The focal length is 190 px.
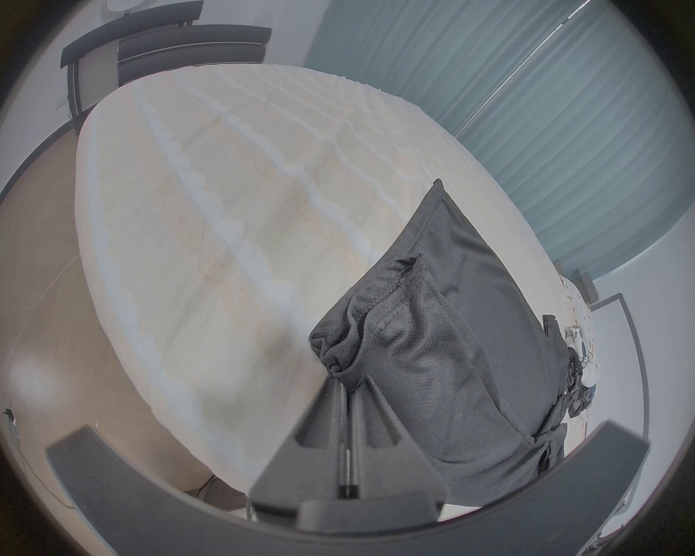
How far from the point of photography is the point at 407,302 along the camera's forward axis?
0.438ft

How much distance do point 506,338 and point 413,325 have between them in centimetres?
15.8

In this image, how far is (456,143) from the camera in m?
0.729

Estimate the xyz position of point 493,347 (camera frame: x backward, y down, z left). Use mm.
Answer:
(-160, 74, -155)

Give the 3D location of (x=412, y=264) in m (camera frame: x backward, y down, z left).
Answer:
(-0.152, -0.011, -0.054)

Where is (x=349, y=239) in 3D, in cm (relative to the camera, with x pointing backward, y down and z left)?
(-14.3, -2.9, -0.1)

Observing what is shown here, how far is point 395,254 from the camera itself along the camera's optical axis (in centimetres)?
15.1

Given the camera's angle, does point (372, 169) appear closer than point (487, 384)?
No

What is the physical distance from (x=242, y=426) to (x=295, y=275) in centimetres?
8.7

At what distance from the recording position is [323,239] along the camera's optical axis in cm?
13.2

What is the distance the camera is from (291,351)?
0.091 metres

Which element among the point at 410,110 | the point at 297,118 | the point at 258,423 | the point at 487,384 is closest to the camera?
the point at 258,423

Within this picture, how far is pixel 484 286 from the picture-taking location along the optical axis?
0.637 ft

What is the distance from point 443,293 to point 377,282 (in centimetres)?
6.8

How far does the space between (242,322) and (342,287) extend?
6.4 centimetres

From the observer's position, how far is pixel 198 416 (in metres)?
0.061

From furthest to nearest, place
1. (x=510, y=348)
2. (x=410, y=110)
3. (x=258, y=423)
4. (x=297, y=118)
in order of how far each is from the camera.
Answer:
(x=410, y=110) > (x=297, y=118) > (x=510, y=348) > (x=258, y=423)

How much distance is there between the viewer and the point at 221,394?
0.230ft

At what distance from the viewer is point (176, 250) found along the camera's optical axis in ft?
0.273

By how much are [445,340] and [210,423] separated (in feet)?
0.521

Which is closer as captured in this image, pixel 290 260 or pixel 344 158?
pixel 290 260

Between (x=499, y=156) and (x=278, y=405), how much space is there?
69.39 inches

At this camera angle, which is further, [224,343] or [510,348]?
[510,348]
